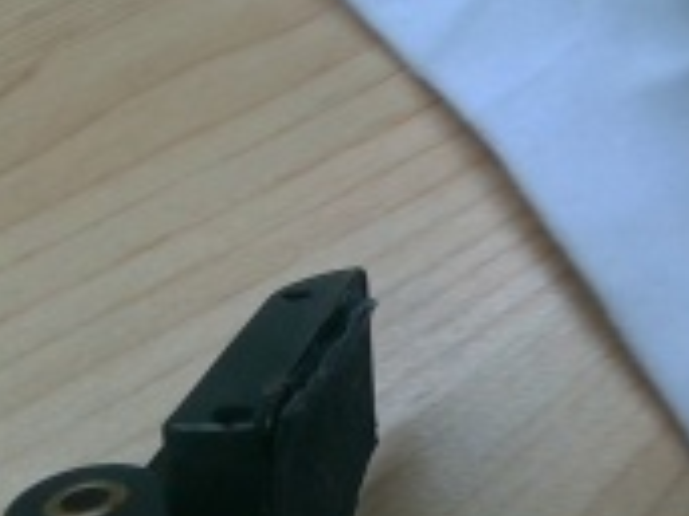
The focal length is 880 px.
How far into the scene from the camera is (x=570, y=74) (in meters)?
0.135

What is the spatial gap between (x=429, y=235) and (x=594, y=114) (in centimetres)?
3.2

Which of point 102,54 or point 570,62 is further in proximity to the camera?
point 102,54

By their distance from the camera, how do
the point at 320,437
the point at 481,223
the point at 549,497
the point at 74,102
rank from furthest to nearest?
the point at 74,102, the point at 481,223, the point at 549,497, the point at 320,437

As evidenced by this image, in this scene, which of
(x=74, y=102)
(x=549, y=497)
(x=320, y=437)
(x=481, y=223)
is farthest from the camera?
(x=74, y=102)

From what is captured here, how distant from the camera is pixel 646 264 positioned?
116mm

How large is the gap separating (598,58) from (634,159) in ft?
0.066

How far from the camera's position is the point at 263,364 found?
0.239 feet

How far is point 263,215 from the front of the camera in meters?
0.135

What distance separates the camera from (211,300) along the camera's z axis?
0.129 m

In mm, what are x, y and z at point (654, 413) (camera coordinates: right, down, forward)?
(40, 20, 108)

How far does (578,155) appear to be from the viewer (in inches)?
5.01

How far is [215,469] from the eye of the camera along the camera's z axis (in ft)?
0.211

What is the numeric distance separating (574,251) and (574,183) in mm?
11

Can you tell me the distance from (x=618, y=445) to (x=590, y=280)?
0.077 ft

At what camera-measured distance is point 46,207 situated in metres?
0.142

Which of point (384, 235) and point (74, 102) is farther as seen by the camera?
point (74, 102)

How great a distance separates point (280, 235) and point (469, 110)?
0.114 feet

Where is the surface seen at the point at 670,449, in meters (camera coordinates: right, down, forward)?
(0.041, 0.025, 0.106)

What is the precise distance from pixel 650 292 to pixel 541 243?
0.058 feet

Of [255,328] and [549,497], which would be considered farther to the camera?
[549,497]

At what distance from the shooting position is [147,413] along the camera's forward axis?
121 mm

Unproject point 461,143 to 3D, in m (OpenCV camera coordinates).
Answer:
(0.018, -0.018, 0.136)
